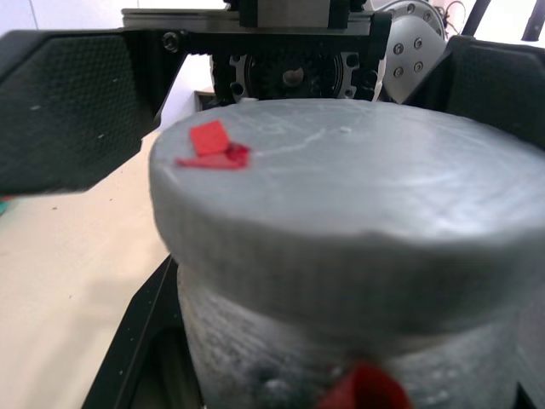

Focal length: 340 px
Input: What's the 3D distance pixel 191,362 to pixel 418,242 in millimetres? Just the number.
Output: 50
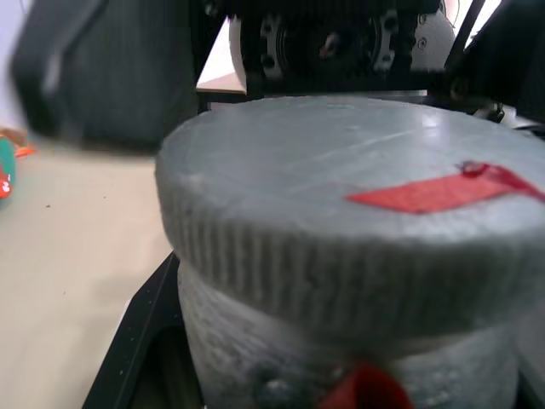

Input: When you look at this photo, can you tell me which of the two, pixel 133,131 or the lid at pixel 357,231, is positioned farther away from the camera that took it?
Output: pixel 133,131
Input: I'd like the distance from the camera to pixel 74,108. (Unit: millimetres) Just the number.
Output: 67
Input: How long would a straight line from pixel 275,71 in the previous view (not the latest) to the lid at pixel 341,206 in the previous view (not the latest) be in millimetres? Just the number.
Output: 75
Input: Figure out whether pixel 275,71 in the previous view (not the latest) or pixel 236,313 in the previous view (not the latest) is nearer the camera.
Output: pixel 236,313 in the previous view (not the latest)
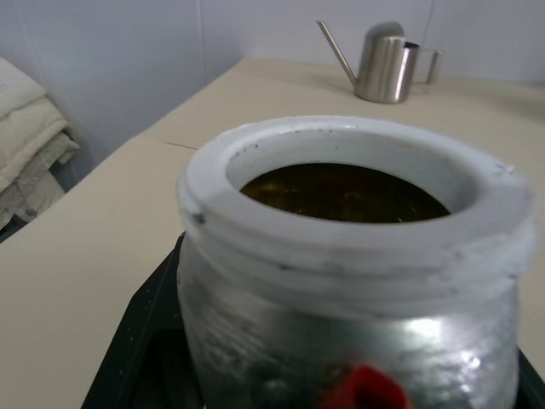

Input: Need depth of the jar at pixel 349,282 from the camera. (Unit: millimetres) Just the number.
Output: 61
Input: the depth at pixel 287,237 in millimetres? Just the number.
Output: 64
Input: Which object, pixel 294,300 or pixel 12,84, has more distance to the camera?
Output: pixel 12,84
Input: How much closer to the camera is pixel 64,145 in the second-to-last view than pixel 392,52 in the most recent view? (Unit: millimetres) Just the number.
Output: 361
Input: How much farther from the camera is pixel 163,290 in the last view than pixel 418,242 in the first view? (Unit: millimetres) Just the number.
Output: 23
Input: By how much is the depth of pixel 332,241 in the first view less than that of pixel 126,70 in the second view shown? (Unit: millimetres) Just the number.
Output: 26
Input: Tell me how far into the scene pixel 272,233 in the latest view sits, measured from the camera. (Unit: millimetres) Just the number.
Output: 64
